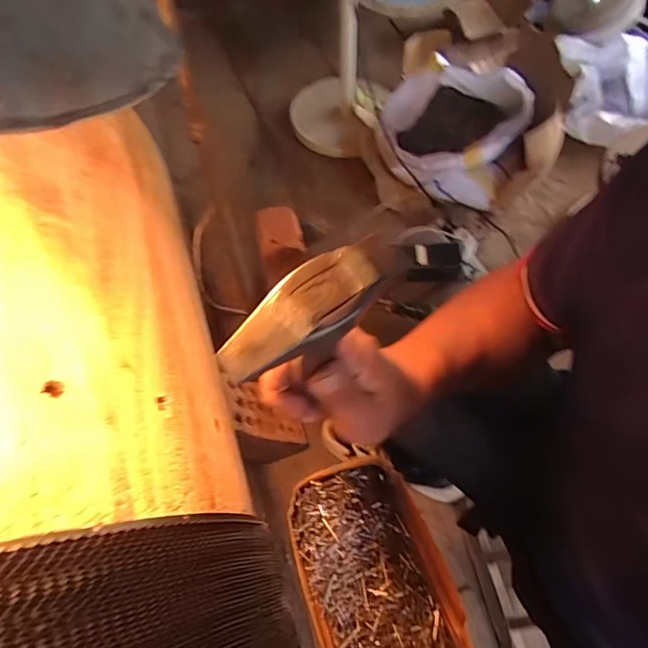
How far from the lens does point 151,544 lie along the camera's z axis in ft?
0.99

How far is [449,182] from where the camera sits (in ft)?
3.87

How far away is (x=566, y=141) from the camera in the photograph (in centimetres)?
116.8

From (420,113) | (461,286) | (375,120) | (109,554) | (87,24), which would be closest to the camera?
(87,24)

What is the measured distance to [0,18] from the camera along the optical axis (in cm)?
12.5

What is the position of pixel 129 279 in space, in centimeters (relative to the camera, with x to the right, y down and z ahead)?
(-18.4, -4.2, 43.3)

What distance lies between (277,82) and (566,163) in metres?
0.82

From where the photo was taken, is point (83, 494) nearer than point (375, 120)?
Yes

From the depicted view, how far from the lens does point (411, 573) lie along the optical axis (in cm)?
45.0

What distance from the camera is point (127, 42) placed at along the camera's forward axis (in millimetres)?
151

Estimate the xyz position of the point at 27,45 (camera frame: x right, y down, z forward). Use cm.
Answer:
(-8.3, -7.8, 12.9)

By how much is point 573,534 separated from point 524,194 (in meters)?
0.95

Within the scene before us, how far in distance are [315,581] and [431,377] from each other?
234 mm

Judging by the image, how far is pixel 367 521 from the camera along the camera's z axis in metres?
0.47

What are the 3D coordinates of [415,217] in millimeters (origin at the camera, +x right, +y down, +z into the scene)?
(234, -272, 1172)

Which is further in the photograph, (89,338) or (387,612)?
(387,612)

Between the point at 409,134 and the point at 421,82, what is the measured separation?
0.403 feet

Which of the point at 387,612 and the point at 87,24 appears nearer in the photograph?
the point at 87,24

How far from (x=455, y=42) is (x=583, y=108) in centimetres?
50.4

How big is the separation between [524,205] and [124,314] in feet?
3.58

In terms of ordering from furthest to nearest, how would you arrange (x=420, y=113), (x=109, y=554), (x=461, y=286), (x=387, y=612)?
(x=420, y=113), (x=461, y=286), (x=387, y=612), (x=109, y=554)

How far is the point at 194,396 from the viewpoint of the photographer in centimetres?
43.4

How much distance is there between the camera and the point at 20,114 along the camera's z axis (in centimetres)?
13.1
